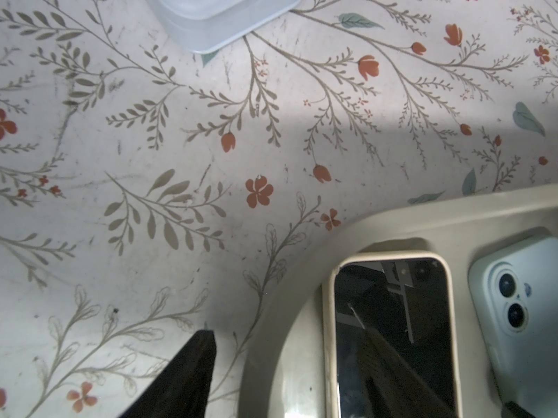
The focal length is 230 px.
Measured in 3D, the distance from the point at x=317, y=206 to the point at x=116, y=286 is 0.112 m.
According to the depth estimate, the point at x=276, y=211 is 0.134 m from the camera.
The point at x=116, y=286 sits 0.118 m from the camera.
